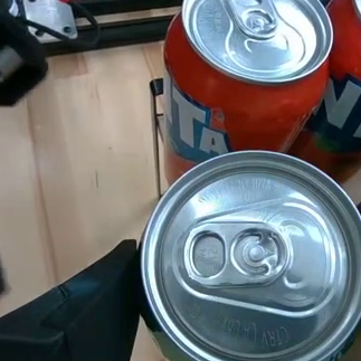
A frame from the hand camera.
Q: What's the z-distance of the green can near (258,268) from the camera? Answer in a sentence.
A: The camera is 9 cm from the green can near (258,268).
